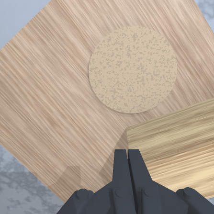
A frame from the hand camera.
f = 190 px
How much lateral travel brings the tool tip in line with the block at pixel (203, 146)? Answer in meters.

right by 0.067 meters

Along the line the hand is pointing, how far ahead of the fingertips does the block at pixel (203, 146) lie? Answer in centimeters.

4.2 centimeters

